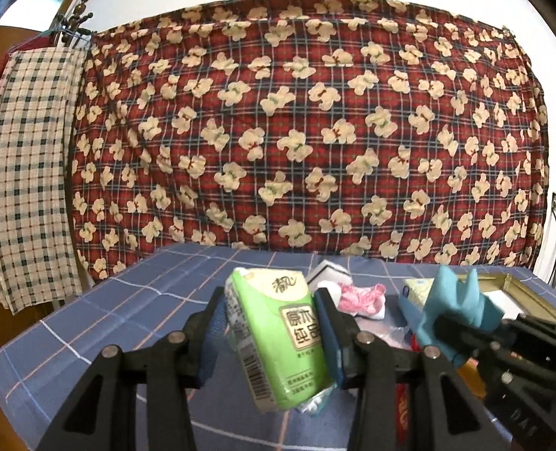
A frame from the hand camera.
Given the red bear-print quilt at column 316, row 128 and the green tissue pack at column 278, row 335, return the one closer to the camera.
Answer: The green tissue pack.
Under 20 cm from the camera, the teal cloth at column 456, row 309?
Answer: Yes.
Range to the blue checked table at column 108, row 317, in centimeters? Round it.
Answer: Roughly 24 cm.
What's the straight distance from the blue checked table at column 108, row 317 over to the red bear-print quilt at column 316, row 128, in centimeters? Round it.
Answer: Roughly 53 cm.
